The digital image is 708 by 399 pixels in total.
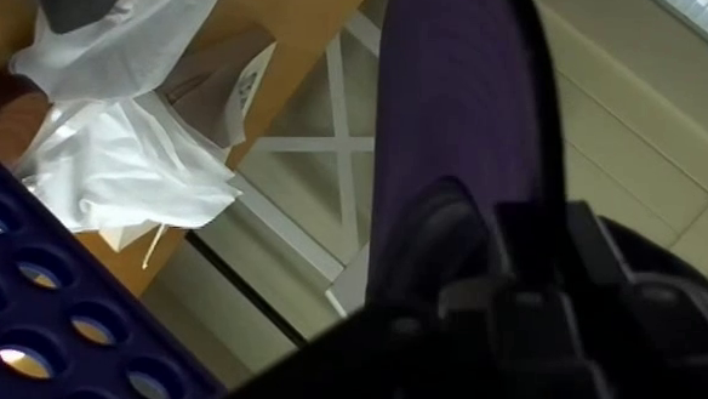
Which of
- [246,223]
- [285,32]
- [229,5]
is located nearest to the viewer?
[229,5]

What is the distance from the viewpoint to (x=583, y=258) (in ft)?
0.469

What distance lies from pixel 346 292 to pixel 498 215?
132.6cm

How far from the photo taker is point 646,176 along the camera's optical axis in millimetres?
1473

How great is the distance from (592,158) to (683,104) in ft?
0.563

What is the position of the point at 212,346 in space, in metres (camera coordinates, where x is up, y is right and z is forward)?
(-0.280, -0.269, 1.736)

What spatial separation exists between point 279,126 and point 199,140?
37.08 inches

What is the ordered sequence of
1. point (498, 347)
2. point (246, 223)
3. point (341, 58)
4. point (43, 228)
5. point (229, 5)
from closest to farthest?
point (498, 347) → point (43, 228) → point (229, 5) → point (341, 58) → point (246, 223)

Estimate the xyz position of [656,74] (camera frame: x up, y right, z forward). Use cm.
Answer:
(20.8, 50.4, 145.4)

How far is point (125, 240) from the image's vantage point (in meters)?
0.761

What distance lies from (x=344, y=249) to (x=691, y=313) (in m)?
1.449

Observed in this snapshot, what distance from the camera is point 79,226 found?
0.681m

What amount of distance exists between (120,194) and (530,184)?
53.9 cm

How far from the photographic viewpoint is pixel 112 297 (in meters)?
0.353

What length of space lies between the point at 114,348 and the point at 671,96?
1295mm

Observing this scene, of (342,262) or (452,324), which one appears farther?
(342,262)

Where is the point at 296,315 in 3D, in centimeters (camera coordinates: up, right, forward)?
(-21.5, -10.6, 167.2)

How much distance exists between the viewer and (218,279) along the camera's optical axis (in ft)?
5.604

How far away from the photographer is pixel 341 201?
1.553 meters

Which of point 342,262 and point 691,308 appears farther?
point 342,262

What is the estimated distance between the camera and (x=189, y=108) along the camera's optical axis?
65.1cm

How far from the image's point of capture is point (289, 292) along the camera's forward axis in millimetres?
1667
